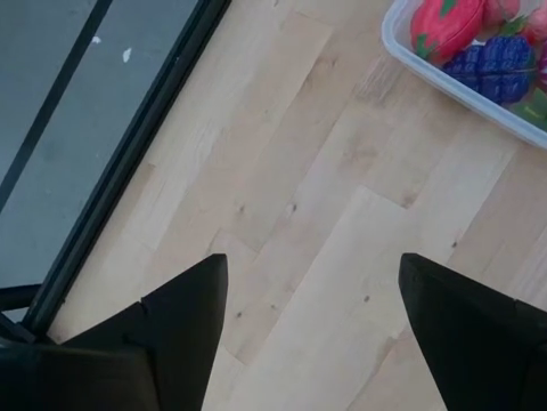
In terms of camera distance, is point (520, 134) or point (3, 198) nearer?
point (520, 134)

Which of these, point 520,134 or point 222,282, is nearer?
point 222,282

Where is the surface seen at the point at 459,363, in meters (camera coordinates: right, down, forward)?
(0.039, 0.033, 0.076)

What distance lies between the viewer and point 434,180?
307mm

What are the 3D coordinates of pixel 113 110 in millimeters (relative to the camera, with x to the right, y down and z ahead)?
(-626, -372, 1458)

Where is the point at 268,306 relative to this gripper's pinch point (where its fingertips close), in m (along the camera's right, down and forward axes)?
(-0.018, 0.072, 0.228)

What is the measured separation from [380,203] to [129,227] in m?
0.25

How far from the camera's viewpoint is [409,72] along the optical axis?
32.1 cm

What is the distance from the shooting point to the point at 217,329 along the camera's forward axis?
9.5cm

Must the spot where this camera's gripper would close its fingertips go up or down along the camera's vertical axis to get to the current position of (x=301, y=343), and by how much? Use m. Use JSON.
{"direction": "down", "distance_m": 0.102}

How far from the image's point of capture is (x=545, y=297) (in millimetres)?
275

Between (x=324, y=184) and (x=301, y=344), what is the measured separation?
0.14m

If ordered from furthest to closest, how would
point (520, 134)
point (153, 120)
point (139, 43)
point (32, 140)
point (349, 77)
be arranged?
point (32, 140) > point (139, 43) > point (153, 120) > point (349, 77) > point (520, 134)

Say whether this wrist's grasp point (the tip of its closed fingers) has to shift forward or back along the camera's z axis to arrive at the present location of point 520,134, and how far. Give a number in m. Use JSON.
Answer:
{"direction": "forward", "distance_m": 0.139}

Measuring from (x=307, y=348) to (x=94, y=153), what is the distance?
1.40 m

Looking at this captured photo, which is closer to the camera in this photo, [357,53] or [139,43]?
[357,53]

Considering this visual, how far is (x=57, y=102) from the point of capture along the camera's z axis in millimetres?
1546

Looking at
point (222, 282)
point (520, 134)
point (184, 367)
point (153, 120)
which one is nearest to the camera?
point (184, 367)

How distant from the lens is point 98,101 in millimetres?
1485

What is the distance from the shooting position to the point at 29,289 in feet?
1.50

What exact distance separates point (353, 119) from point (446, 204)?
0.11 meters

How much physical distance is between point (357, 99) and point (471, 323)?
28.9cm

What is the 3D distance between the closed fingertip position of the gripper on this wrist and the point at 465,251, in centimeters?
23.5

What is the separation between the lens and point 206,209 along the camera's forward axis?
36.3 cm

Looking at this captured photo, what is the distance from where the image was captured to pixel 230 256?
35.2cm

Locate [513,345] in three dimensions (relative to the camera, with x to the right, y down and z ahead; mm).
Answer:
(40, 23, 60)

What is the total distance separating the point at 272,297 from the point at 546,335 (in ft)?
0.94
